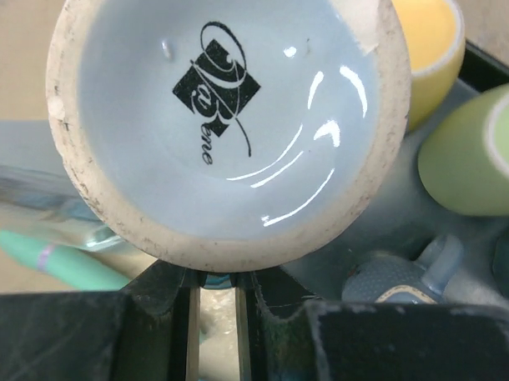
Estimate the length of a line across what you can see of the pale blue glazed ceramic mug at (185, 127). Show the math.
Actual size ~ 8.3 cm
Endpoints: (51, 127), (405, 127)
Apparent size = 405 - 51 = 354 px
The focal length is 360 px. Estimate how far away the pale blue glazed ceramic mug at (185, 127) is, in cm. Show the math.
Distance from the camera = focal length * actual size / apparent size = 360 * 8.3 / 354 = 8.4 cm
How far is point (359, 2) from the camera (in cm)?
7.8
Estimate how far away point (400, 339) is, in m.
0.034
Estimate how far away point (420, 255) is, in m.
0.285
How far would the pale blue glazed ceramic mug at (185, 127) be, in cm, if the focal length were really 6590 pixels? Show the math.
Distance from the camera = focal length * actual size / apparent size = 6590 * 8.3 / 354 = 154.5 cm
